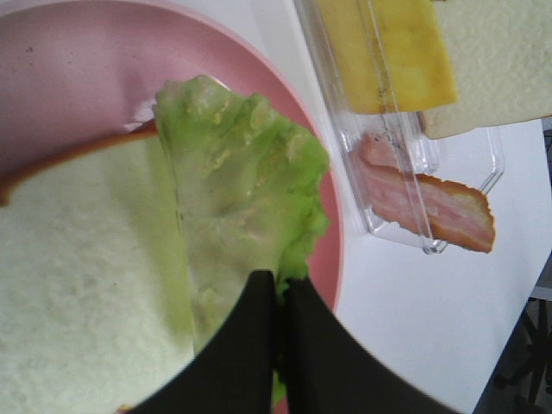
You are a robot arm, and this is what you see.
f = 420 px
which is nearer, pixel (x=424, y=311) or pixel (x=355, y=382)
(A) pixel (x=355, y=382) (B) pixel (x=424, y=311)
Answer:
A
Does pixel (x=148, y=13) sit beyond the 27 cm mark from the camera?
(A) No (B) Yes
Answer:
A
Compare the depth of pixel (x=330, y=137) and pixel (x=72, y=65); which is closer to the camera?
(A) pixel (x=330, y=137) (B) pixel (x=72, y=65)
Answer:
B
